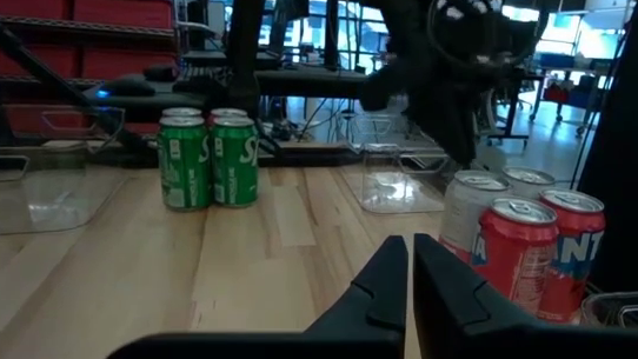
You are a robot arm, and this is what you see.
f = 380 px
If I poke the red can at pixel (x=514, y=247) on its left side, will it slide toward the centre of the photo?
=> No.
If the camera had to face away from the white can at pixel (x=530, y=180), which way would it rotate, left or right?
=> Left.
The white can at pixel (x=530, y=180) would linger in the frame longest under a pan in which direction, right or left?
=> Right.
